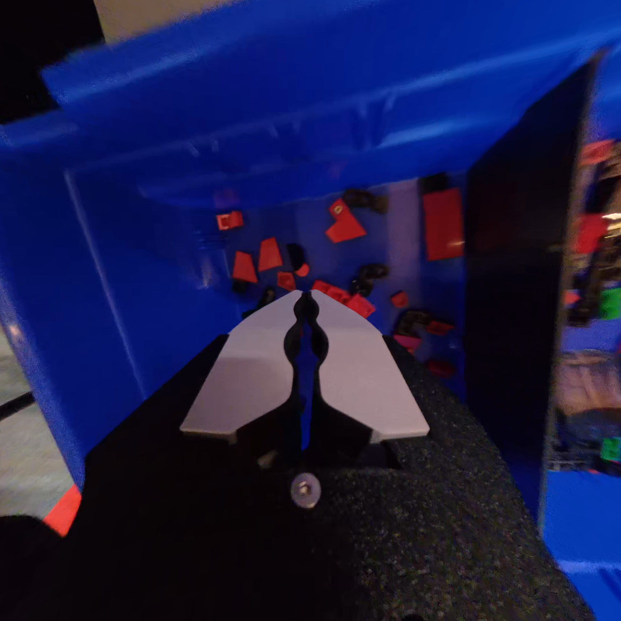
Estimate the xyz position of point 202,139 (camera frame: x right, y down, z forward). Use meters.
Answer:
(-0.029, -0.046, 0.071)

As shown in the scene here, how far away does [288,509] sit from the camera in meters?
0.05

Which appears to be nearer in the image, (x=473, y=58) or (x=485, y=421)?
(x=473, y=58)

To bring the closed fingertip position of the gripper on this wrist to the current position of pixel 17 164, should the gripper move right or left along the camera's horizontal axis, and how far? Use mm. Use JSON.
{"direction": "left", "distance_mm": 73}

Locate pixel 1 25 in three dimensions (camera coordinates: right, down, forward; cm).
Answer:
(-17.8, -16.4, 15.0)

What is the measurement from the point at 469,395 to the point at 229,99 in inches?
6.77

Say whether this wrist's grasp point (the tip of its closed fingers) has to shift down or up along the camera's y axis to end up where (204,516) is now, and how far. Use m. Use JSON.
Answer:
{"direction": "down", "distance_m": 0.045}

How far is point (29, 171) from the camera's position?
0.226ft

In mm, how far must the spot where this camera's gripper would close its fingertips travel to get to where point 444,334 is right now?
83

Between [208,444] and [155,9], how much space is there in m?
0.20

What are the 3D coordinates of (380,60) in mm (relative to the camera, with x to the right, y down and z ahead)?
(14, -50, 52)

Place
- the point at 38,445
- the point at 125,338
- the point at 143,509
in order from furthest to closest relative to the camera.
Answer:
the point at 38,445 → the point at 125,338 → the point at 143,509

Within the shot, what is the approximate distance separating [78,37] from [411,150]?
0.639 feet

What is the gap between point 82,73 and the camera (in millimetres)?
47

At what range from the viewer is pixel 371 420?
6.7 cm

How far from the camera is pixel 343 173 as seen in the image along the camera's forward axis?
0.11 metres

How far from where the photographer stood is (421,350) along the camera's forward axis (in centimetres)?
15.6

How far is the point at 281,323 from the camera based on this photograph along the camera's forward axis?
0.10m

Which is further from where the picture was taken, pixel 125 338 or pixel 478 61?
pixel 125 338

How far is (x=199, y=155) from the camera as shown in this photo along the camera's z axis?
0.08 m

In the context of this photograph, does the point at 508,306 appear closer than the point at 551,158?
No

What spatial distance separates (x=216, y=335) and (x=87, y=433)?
7.0 cm

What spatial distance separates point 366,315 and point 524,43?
114 millimetres

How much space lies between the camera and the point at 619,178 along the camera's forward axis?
116mm

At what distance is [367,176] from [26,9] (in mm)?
215

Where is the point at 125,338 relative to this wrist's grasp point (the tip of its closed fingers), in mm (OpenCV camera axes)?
(-65, 19, -51)

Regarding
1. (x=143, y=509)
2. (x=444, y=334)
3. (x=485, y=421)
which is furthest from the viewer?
(x=444, y=334)
